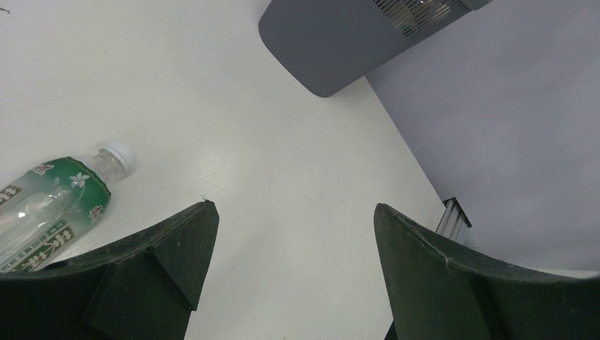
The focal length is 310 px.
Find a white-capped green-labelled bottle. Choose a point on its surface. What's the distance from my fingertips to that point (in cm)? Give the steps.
Where the fingertips would meet: pixel (294, 207), depth ≈ 14.9 cm
White-capped green-labelled bottle: pixel (55, 201), depth ≈ 23.9 cm
Forward = object depth - fingertip depth = 23.9 - 14.9 = 9.0 cm
Right of the fingertips ≈ -19.1 cm
Down from the fingertips ≈ 0.5 cm
Straight-line distance = sqrt(forward^2 + right^2 + down^2) = sqrt(9.0^2 + (-19.1)^2 + 0.5^2) = 21.1 cm
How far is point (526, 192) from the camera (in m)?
0.697
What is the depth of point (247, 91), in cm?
48.5
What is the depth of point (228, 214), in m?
0.395
